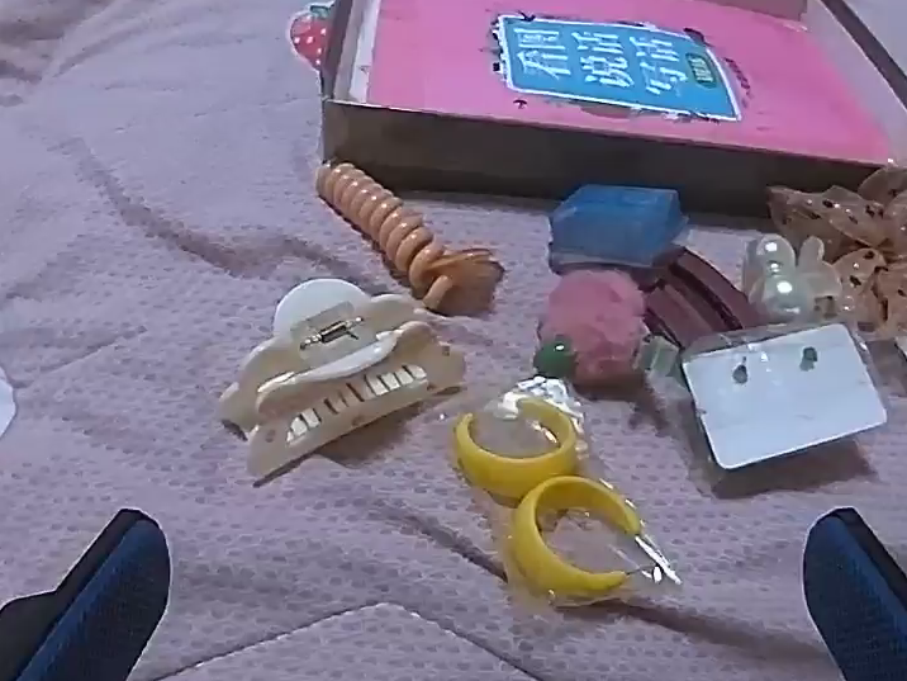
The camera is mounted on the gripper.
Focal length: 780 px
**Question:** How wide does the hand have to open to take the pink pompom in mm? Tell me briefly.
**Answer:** Approximately 34 mm.

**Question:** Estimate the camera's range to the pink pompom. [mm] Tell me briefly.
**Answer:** Approximately 251 mm.

